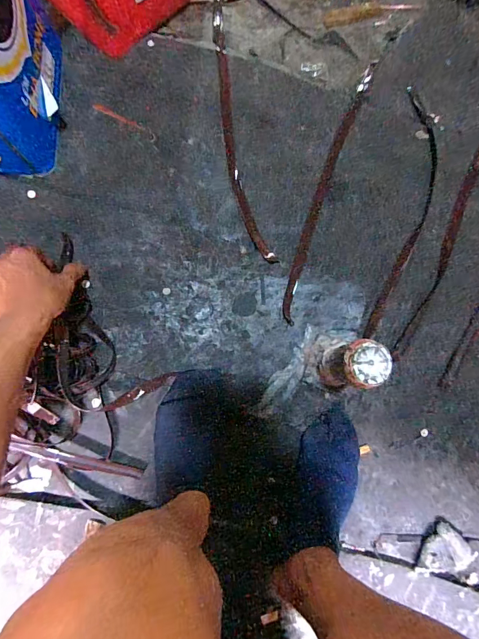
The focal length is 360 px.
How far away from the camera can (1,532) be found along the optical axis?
47.3cm

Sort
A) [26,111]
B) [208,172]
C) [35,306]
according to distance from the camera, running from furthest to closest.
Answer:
[208,172] > [26,111] > [35,306]

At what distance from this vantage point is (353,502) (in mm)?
544

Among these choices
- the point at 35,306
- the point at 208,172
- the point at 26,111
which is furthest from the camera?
the point at 208,172

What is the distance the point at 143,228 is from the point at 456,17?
0.669 m

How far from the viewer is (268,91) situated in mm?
607

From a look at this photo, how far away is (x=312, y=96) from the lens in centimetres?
60.8

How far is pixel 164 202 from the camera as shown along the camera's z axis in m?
0.574

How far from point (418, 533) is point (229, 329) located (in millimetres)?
413

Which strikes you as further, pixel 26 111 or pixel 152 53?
pixel 152 53

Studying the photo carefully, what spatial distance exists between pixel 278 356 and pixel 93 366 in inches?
10.79

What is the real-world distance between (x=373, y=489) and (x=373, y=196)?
45.4 cm

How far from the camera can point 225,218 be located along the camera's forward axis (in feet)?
1.891

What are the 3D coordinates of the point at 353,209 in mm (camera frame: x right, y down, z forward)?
(182, -175, 582)

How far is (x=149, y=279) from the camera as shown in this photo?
0.550 metres

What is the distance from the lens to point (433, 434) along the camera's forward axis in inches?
22.06

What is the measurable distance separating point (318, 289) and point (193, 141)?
12.31 inches

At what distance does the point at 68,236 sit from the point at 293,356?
0.382 metres

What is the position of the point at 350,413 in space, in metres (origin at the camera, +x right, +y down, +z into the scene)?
(0.173, 0.146, 0.565)

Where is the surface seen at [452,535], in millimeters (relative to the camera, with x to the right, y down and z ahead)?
(312, 316, 533)

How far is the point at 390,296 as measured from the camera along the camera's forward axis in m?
0.577

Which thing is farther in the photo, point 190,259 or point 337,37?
point 337,37
